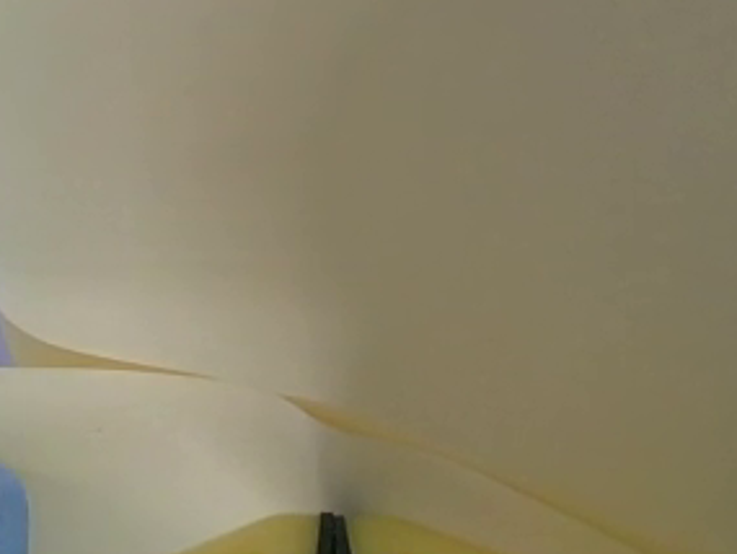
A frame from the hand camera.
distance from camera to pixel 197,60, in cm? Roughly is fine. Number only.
8
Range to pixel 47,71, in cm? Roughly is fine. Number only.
9
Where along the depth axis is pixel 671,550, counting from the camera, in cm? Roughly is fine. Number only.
7
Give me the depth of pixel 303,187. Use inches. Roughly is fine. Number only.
3
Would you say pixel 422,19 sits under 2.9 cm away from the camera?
No.
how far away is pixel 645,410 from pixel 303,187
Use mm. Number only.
29
